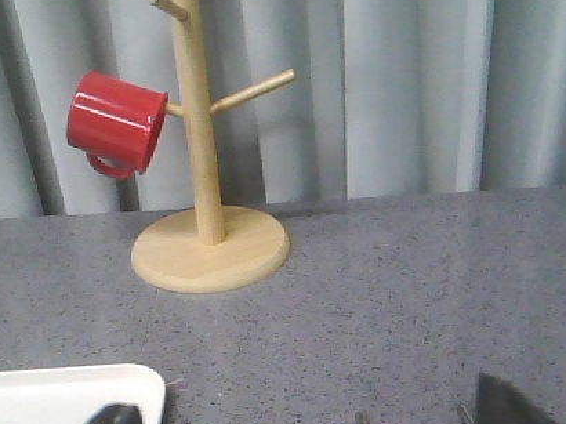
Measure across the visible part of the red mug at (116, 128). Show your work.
True span ≈ 7.1 cm
Edge pixels: (68, 113), (155, 140)
Span in the image = √((155 − 68)² + (140 − 113)²) = 91 px
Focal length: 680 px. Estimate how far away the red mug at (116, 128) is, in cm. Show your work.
Distance = focal length × true span / span in the image = 680 × 7.1 / 91 = 53.1 cm
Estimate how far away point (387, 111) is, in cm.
69.2
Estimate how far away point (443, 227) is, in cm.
67.2
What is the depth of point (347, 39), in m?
0.65
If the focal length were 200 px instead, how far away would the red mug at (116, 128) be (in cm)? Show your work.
Distance = focal length × true span / span in the image = 200 × 7.1 / 91 = 15.6 cm
